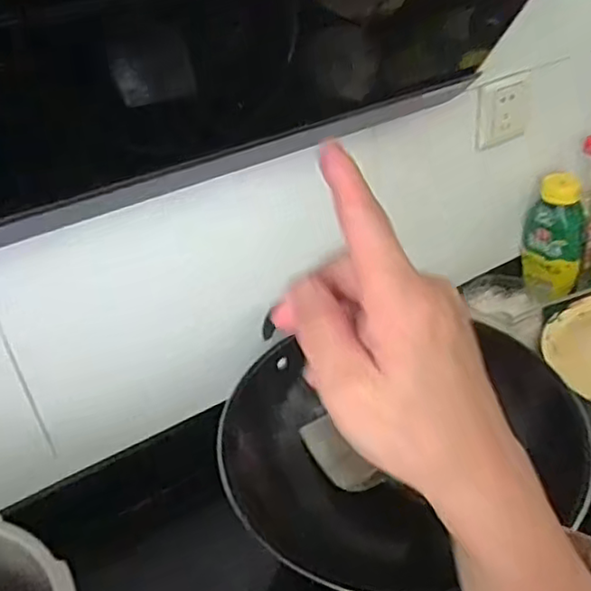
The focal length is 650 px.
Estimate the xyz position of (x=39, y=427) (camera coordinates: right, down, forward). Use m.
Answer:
(-0.290, 0.150, 0.755)

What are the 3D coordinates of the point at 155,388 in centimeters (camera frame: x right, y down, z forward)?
(-16.6, 11.0, 78.7)

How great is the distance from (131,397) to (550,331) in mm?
538

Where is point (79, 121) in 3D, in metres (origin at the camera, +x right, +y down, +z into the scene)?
(-0.276, -0.223, 0.841)

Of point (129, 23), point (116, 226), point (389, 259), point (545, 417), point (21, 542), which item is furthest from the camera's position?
point (129, 23)

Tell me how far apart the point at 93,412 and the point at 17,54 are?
0.430m

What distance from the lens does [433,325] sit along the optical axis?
24.9 centimetres

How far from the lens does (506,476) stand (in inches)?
10.32

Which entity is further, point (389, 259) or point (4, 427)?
point (4, 427)

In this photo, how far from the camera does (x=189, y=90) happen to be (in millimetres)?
869

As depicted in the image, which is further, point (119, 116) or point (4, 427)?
point (119, 116)

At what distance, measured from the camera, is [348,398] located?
255 mm

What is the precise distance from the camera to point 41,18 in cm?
77.7

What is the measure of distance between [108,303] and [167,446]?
0.601 ft

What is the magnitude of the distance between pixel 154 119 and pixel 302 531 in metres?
0.558

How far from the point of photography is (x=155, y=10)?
81.7 centimetres

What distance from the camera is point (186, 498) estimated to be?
771 mm

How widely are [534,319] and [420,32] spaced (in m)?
0.484

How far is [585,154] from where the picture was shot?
1.015 m

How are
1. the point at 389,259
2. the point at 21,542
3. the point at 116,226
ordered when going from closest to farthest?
the point at 389,259
the point at 21,542
the point at 116,226

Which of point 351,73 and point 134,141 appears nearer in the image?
point 134,141

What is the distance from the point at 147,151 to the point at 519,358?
1.814ft

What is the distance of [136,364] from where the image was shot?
2.550 ft
